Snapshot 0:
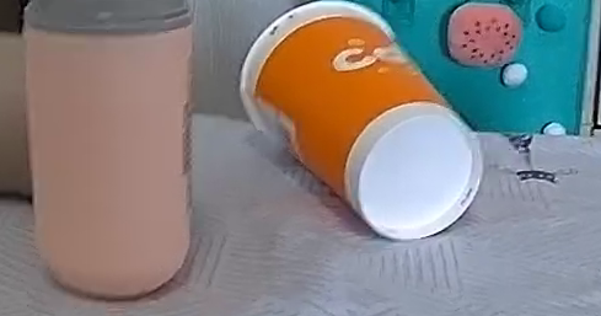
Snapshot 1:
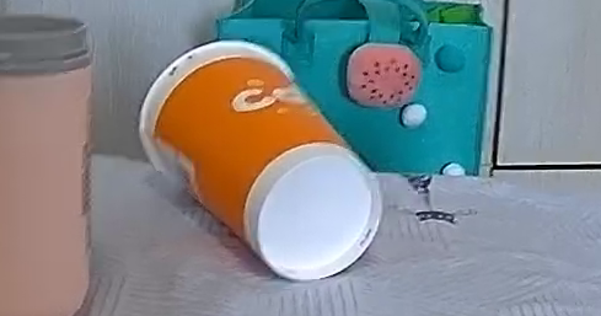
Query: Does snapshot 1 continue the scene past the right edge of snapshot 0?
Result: Yes.
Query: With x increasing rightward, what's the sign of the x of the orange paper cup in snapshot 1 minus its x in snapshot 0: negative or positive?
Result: Negative.
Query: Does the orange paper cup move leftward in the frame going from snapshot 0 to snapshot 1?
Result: Yes.
